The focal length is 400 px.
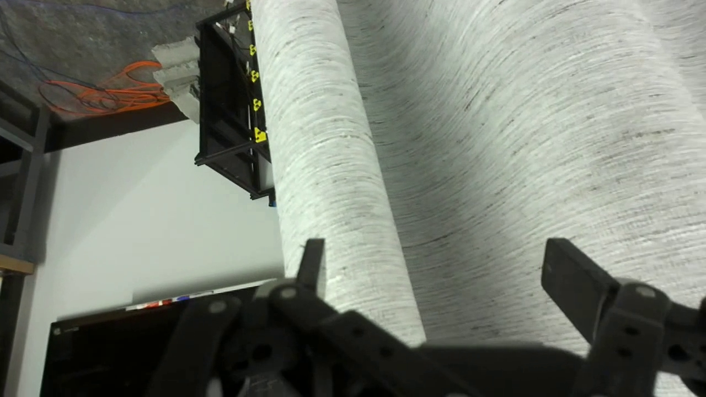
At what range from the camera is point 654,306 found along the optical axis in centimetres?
10.8

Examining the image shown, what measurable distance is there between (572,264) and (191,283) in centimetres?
165.1

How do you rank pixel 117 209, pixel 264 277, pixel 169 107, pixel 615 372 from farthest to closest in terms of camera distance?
pixel 169 107, pixel 117 209, pixel 264 277, pixel 615 372

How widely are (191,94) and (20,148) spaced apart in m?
0.887

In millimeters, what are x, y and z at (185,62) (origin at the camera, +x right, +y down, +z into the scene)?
(-715, -578, 1710)

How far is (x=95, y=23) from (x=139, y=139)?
52.7 cm

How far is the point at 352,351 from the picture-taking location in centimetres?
8.4

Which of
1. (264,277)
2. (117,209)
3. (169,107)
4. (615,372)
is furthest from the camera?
(169,107)

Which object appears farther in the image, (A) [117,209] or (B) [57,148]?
(B) [57,148]

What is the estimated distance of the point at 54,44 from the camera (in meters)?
1.636

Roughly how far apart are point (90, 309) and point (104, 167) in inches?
25.52

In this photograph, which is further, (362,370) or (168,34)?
(168,34)

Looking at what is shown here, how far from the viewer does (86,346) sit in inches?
61.24

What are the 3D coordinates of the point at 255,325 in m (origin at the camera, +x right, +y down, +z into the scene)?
(-0.027, 0.035, 0.112)

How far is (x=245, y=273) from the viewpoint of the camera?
5.161ft

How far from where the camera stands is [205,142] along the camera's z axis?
4.561 ft

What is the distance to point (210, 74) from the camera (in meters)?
1.546

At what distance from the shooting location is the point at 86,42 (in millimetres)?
1647

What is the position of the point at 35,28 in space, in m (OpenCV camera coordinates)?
(-1.234, -0.659, 1.566)

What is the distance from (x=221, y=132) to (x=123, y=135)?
765 millimetres

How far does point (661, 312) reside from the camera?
0.347 ft

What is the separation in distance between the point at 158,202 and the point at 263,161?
0.504m
